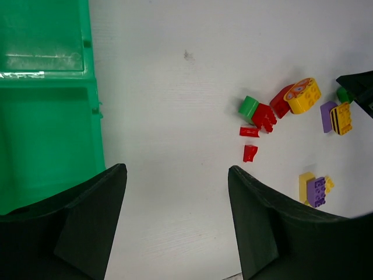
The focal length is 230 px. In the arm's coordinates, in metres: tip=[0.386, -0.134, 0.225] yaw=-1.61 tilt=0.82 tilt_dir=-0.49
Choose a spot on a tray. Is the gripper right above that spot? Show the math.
Tray: at (46, 134)
Spot straight below the gripper: (121, 133)
Gap right in the picture ≈ -0.095 m
Gap up in the picture ≈ 0.003 m
Picture right, in the arm's axes = (cos(yaw), sin(yaw)) = (cos(-1.61), sin(-1.61)) = (-0.039, -0.999)
Picture up, in the arm's axes = (-sin(yaw), cos(yaw)) = (0.999, -0.039)
Move = gap right * picture right + gap up * picture up = -0.095 * (-0.039, -0.999) + 0.003 * (0.999, -0.039) = (0.007, 0.095) m
New position = tip + move = (0.386, -0.134) + (0.007, 0.095) = (0.393, -0.039) m
Length of the move = sqrt(0.007^2 + 0.095^2) = 0.095 m
Lined up (within 0.02 m)? 0.095 >= 0.02, so no
